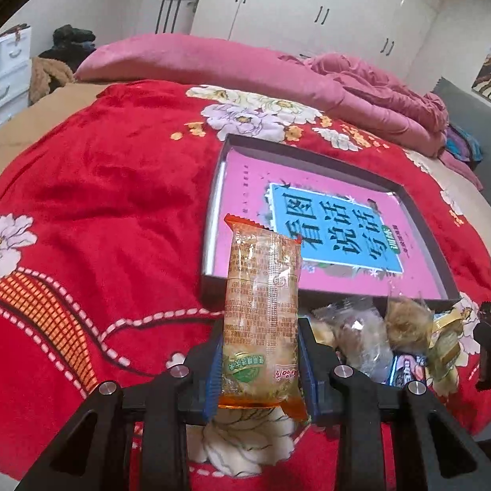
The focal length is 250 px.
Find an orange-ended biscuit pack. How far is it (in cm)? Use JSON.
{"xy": [261, 295], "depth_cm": 10.9}
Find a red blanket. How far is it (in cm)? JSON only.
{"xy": [76, 263], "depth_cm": 15.3}
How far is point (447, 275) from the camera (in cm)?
26.4
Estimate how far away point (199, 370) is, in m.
0.077
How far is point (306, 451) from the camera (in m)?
0.132
